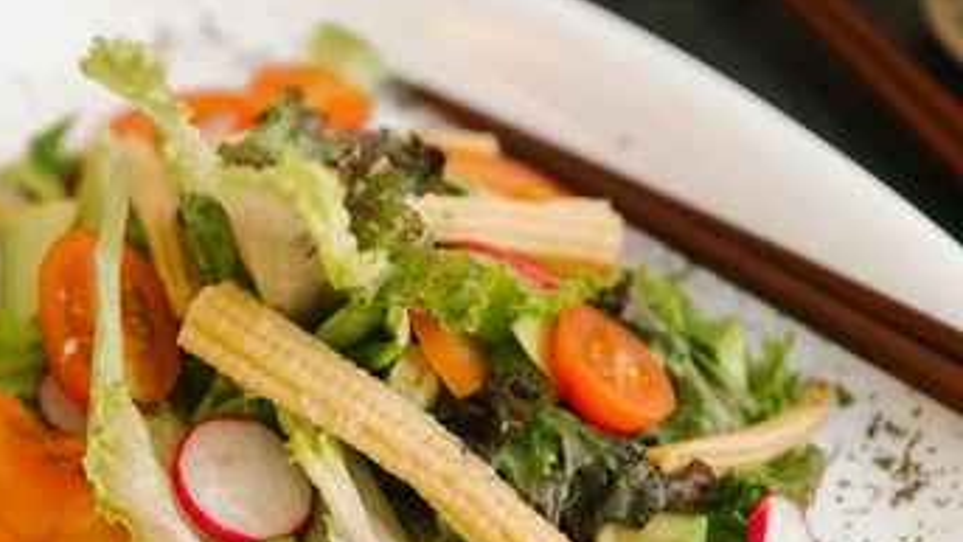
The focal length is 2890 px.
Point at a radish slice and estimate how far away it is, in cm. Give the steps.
Position in the image: (240, 481)
Opposite edges: (183, 436), (299, 529)
Size in pixels = sqrt((299 - 183)^2 + (529 - 436)^2) = 149 px
Physical size ≈ 2.3 cm
Distance = focal length * physical size / size in pixels = 2890 * 2.3 / 149 = 44.6 cm
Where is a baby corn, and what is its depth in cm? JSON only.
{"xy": [411, 456], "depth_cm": 45.2}
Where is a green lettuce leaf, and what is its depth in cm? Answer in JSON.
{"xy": [136, 439], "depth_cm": 45.2}
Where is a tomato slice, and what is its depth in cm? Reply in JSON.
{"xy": [32, 512], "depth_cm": 46.0}
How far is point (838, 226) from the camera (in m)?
0.52
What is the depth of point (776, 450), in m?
0.48
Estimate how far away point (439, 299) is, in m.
0.46
